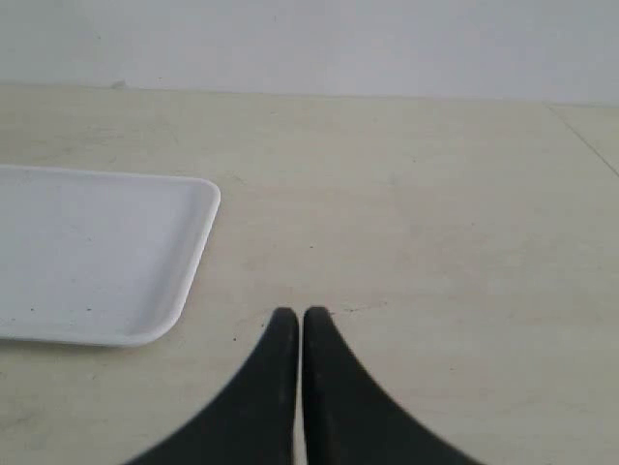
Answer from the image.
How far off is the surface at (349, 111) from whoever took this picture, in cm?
61.1 centimeters
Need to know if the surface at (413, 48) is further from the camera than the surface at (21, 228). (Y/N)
Y
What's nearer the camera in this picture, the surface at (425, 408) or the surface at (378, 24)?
The surface at (425, 408)
